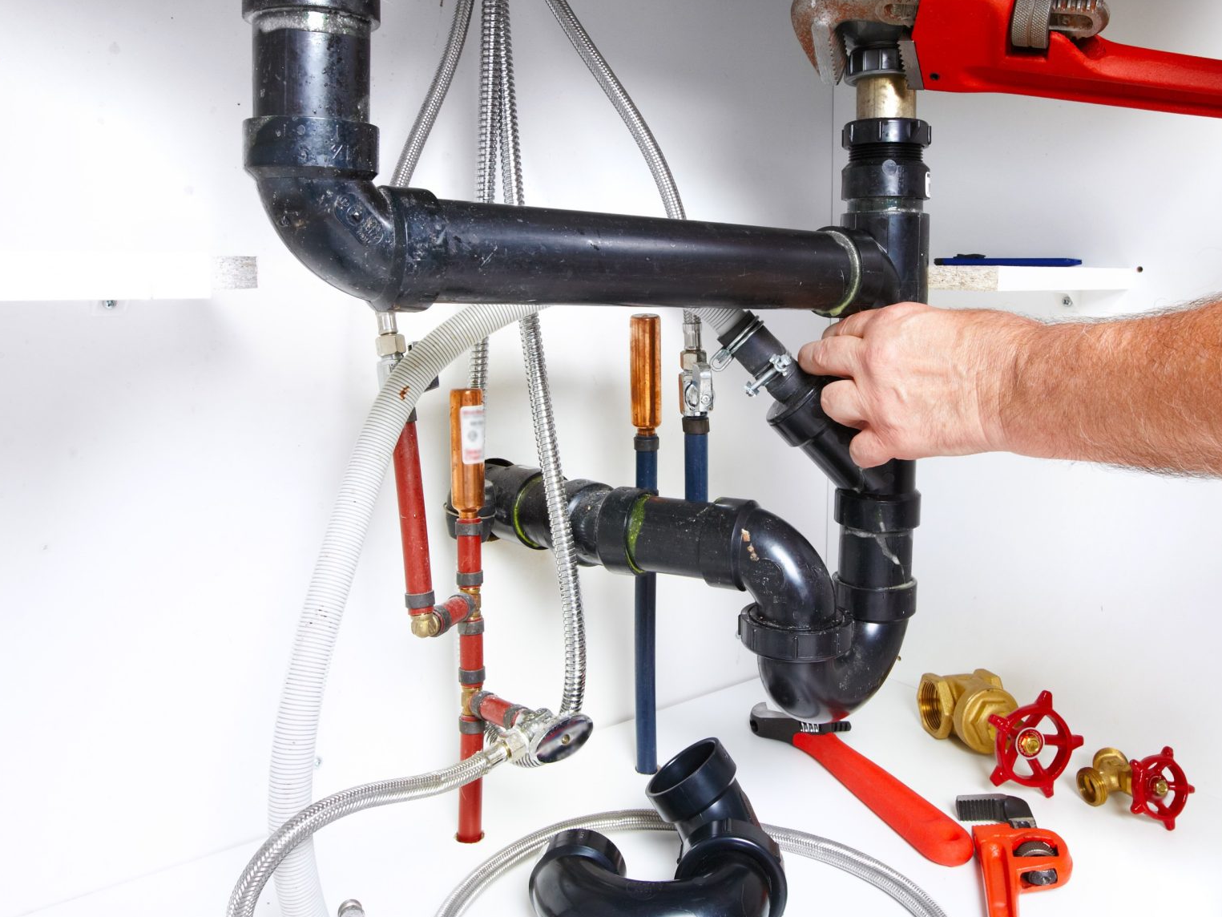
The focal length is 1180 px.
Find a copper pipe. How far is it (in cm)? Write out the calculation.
Pixel: (471, 587)
Edge pixels: (467, 386), (471, 842)
Apparent size = sqrt((471 - 467)^2 + (842 - 386)^2) = 456 px
True size: about 27.1 cm
Distance = focal length * true size / apparent size = 1180 * 27.1 / 456 = 70.1 cm
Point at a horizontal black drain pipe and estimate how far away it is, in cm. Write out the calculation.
Pixel: (436, 232)
Edge pixels: (252, 54), (867, 306)
Apparent size = sqrt((867 - 252)^2 + (306 - 54)^2) = 665 px
True size: about 28.2 cm
Distance = focal length * true size / apparent size = 1180 * 28.2 / 665 = 50.0 cm
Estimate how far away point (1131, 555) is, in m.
0.854
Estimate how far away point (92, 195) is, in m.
0.651
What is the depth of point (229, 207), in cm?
69.7
